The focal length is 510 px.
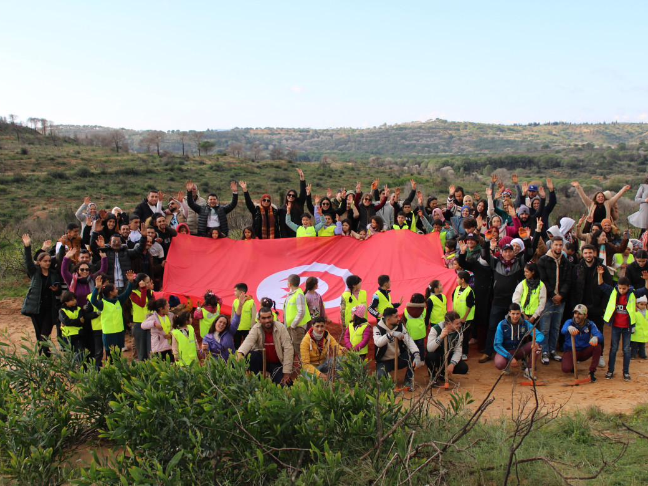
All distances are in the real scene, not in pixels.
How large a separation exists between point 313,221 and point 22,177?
31330 millimetres

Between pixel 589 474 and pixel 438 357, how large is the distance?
10.7 ft

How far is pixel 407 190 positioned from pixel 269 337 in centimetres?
2472

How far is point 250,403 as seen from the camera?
5.05 metres

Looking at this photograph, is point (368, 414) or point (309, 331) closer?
point (368, 414)

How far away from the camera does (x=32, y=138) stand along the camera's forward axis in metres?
52.7

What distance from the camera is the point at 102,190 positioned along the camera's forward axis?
33.5m

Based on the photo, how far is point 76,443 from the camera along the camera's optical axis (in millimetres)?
6077

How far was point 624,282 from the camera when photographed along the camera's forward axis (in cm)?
792

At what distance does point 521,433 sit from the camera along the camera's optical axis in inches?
222

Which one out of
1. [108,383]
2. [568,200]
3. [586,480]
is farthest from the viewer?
[568,200]

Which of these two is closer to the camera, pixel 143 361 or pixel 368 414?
pixel 368 414

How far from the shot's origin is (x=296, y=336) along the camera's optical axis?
8403 millimetres

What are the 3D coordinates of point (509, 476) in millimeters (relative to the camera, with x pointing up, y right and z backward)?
(-2299, 1828, -4990)

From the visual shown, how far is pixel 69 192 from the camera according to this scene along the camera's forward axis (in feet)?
108

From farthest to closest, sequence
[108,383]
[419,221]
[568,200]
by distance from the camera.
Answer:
[568,200] > [419,221] > [108,383]

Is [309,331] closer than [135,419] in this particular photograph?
No

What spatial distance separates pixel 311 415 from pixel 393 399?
89 centimetres

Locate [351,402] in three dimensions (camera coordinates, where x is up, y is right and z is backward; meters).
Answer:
(-1.61, 0.28, -5.18)

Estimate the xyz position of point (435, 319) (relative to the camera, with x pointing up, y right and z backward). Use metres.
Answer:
(-1.27, 1.86, -8.47)

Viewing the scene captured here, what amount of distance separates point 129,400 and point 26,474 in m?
1.20

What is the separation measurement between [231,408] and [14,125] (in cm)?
6492

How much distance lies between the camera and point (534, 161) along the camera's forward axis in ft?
185
